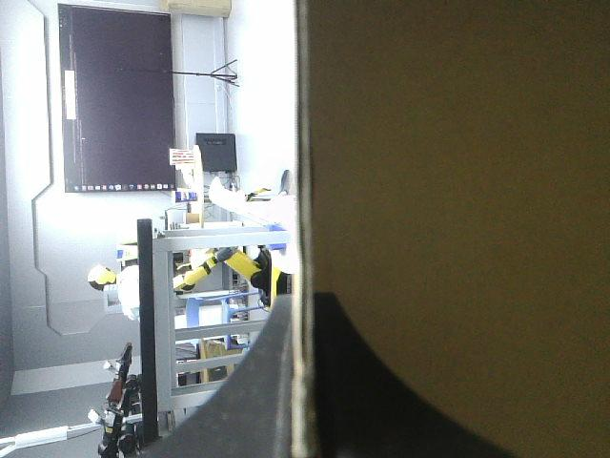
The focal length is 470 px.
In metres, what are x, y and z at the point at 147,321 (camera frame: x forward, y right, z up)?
(1.691, -0.549, -0.412)

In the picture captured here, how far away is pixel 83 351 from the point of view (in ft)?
14.613

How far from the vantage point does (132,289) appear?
2.346 meters

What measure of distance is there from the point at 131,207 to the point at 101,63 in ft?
4.521

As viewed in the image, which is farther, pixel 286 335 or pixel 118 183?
pixel 118 183

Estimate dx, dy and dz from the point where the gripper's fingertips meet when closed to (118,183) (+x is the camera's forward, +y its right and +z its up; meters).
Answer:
(4.390, -1.738, 0.240)

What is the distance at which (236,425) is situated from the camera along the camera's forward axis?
66mm

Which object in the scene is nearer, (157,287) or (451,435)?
(451,435)

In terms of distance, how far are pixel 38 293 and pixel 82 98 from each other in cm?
182.7

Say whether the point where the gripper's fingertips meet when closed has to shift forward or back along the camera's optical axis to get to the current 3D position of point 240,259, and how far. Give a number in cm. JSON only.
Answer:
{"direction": "forward", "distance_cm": 355.5}

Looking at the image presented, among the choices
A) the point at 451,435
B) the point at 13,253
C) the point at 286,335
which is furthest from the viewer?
the point at 13,253

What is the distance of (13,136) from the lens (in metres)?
4.246

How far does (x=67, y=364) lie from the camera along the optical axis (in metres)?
4.412

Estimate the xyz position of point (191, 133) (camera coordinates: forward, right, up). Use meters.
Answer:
(4.852, -1.131, 0.746)

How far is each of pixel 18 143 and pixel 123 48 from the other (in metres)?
1.292

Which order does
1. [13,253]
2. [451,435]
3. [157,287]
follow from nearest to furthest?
[451,435], [157,287], [13,253]

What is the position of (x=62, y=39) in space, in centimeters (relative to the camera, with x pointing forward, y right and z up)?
(435.9, -218.4, 152.0)

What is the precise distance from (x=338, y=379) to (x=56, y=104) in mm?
4903

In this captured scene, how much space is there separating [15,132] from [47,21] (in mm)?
1052

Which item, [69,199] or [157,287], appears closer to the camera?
[157,287]

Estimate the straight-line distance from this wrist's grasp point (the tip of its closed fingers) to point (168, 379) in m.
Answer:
1.896

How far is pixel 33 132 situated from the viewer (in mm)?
4304

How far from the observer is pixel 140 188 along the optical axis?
4.601 meters

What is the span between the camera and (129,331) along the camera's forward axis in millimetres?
4572

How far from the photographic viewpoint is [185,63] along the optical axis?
4819 millimetres

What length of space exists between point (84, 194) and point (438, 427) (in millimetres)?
4828

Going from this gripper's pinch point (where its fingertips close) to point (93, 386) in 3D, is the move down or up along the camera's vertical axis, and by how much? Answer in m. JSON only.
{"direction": "down", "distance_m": 1.620}
